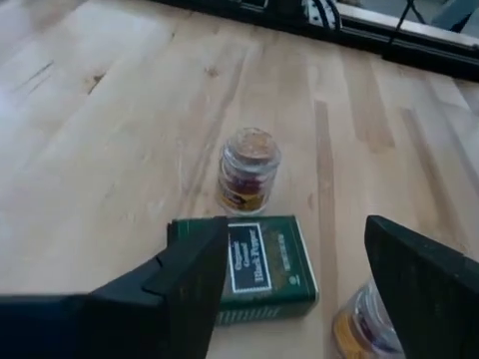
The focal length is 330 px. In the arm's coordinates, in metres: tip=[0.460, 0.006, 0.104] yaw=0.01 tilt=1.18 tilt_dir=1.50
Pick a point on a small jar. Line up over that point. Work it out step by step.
Small jar: pixel (250, 154)
Going straight down, the gripper lands at: (248, 345)
Offset right in the picture: about -0.012 m
Offset up in the picture: about 0.093 m
Picture right, in the arm's axes = (cos(yaw), sin(yaw)) = (cos(0.01), sin(0.01)) = (1.000, 0.010)
Picture up, in the arm's axes = (-sin(yaw), cos(yaw)) = (-0.010, 1.000)
Move = offset right * picture right + offset up * picture up = -0.012 * (1.000, 0.010) + 0.093 * (-0.010, 1.000) = (-0.013, 0.093) m
Target = tip + move = (0.460, 0.006) + (-0.013, 0.093) = (0.447, 0.099) m
Length of the move = sqrt((-0.013)^2 + 0.093^2) = 0.094 m
Already lined up (within 0.02 m)? 0.094 >= 0.02, so no
